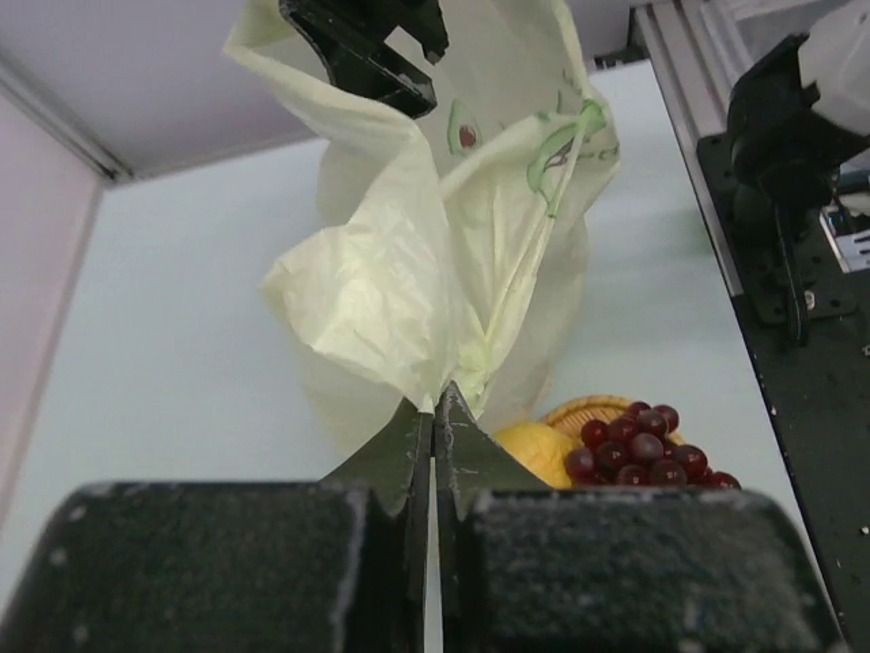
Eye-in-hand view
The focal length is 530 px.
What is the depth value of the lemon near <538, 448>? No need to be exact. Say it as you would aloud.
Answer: thirty-four centimetres
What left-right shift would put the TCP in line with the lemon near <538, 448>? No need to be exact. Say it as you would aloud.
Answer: seven centimetres to the right
